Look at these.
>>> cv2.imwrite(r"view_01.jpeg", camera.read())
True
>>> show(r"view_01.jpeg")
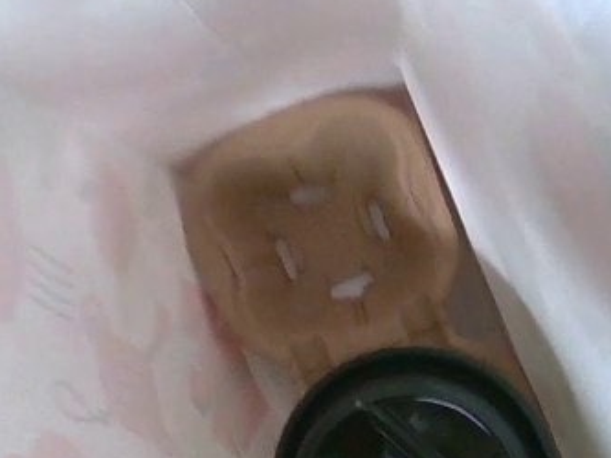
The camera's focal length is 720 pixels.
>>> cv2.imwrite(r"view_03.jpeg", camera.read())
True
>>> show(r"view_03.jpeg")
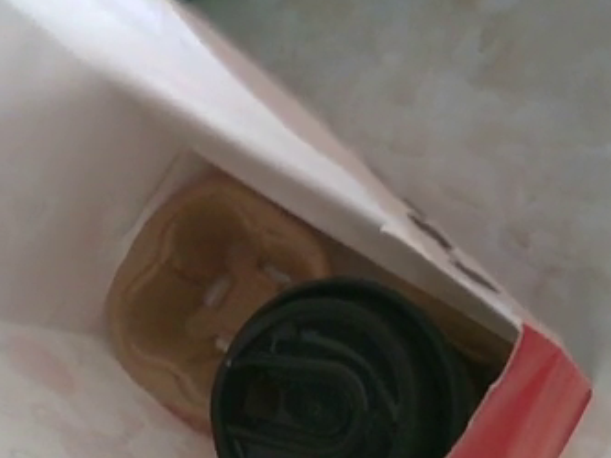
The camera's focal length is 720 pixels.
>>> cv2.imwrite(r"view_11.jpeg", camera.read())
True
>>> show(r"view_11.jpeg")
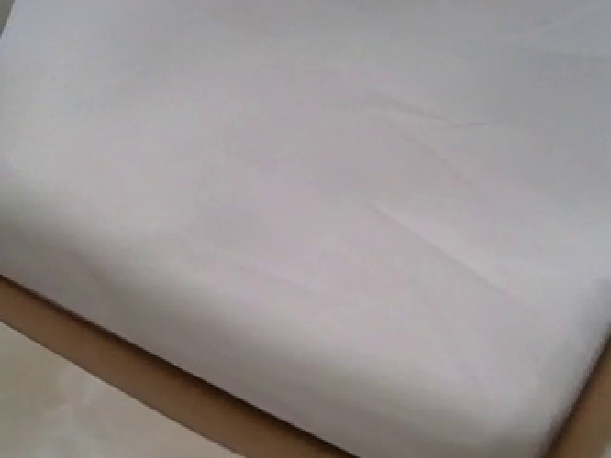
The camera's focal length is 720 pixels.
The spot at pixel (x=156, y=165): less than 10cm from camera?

no

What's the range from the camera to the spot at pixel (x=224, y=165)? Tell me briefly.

I'd say 21.4cm.

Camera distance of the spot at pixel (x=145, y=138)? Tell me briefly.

Maybe 22.1cm.

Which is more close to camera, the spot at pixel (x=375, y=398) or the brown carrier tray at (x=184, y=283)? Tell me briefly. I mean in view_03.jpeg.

It looks like the spot at pixel (x=375, y=398) is nearer.

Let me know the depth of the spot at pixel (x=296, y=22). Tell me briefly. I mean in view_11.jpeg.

It's 21.4cm away.

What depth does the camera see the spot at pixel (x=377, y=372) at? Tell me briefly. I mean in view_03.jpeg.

It's about 21.3cm away.

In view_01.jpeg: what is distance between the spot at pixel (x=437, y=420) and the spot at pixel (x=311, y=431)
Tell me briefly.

I get 3.7cm.

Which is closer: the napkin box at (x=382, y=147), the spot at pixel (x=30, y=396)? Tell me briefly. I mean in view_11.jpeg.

The napkin box at (x=382, y=147) is the nearer one.

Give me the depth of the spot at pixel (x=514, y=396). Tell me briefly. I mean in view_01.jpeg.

That's 20.7cm.

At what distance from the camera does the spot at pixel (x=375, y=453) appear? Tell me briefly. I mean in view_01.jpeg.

About 20.8cm from the camera.

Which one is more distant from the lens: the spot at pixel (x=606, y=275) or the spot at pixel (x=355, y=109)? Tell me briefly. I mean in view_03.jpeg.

The spot at pixel (x=355, y=109) sits farther back.

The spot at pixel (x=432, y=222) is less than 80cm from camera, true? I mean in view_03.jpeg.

yes

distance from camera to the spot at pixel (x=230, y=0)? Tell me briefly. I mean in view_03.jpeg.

Roughly 43.5cm from the viewpoint.

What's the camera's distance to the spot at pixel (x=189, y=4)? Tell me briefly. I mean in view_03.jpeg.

44.6cm, roughly.

